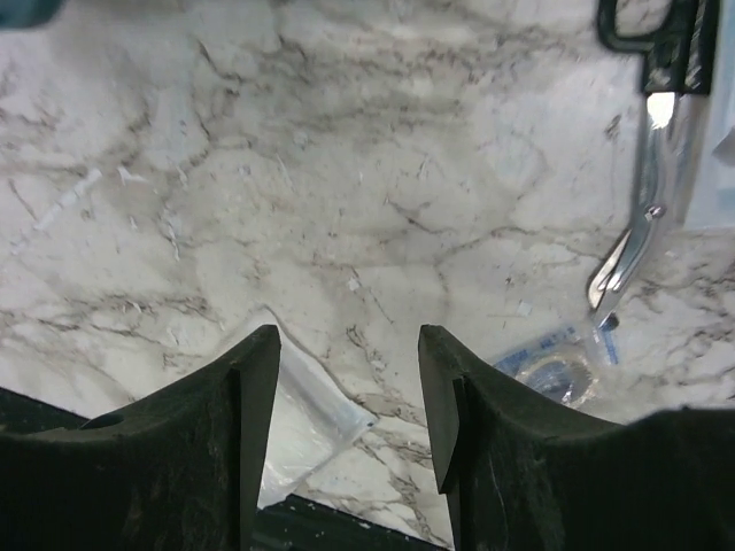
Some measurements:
camera to the spot at pixel <629, 118> distance pls
Somewhere near 17.5 centimetres.
How far away does the spot at pixel <346, 218> sit from the point where this was shot?
I'd estimate 21.5 centimetres.
Can you tell how far the spot at pixel <422, 201> is from the camera?
I'd say 20.5 centimetres.
What is the true 3D distance from the spot at pixel <346, 218> to the spot at pixel <629, 118>?
My estimate is 12.5 centimetres.
What is the distance between the camera and the spot at pixel <401, 286>?
Roughly 22.1 centimetres from the viewpoint.
Could you estimate how far the spot at pixel <338, 165> is from the camera?
Maybe 20.8 centimetres.
What's the z-distance of the spot at pixel <126, 263> from the camera?
I'd say 25.4 centimetres.
